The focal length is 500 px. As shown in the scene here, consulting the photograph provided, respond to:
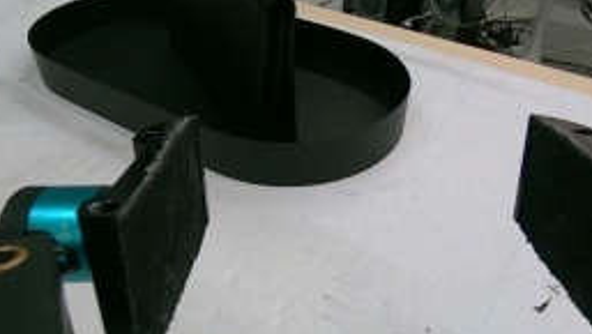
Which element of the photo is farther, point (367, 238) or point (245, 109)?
point (245, 109)

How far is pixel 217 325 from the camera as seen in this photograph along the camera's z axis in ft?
0.68

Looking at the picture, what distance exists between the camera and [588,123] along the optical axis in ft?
1.09

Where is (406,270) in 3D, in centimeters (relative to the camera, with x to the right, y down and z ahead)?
(5.2, 4.9, 23.1)

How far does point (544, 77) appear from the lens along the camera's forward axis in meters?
0.39

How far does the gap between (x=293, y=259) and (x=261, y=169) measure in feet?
0.19

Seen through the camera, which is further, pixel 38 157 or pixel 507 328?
pixel 38 157

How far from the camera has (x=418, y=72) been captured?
391 millimetres

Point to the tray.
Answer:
(342, 132)

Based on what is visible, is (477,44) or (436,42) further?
(477,44)

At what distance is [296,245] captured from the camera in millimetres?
244

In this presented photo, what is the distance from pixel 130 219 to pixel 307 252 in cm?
17.2

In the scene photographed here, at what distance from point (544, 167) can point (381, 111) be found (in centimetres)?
24.6

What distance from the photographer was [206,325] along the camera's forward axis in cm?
20.8

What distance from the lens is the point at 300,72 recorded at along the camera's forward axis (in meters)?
0.39

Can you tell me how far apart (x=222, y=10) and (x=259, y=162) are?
0.337ft

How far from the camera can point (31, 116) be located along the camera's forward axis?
33.8 cm

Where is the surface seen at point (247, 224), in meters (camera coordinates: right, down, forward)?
(-0.024, 0.029, 0.256)
